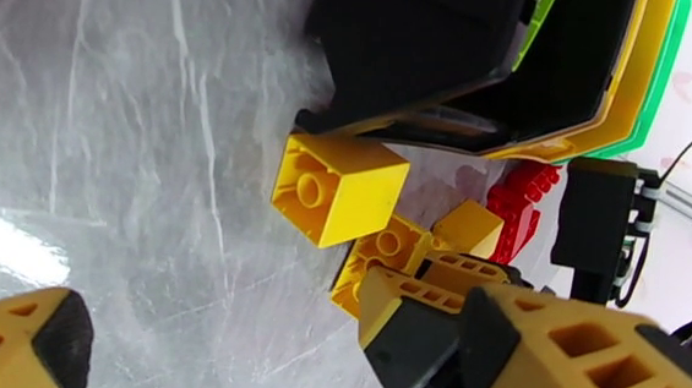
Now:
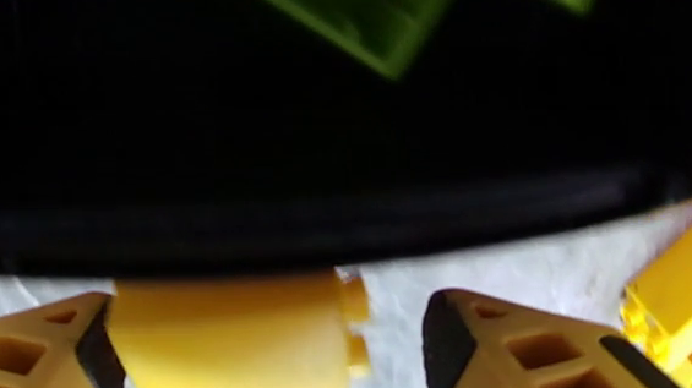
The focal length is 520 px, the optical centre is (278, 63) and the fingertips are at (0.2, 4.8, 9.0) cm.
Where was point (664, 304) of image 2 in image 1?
[460, 235]
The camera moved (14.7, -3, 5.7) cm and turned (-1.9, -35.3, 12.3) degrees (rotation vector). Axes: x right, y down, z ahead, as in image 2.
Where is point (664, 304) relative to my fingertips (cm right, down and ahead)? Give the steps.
Match in image 1: (460, 235)
Lens distortion: too large to triangulate
Estimated depth ≈ 11.5 cm
Right of the camera ≈ 12.7 cm
Down from the camera ≈ 7.9 cm
From the fingertips = (right, down, depth) - fingertips = (12.7, 7.9, 11.5) - (0.2, 4.8, 9.0) = (12.5, 3.1, 2.5) cm
If I closed now, would that point be between the fingertips? no
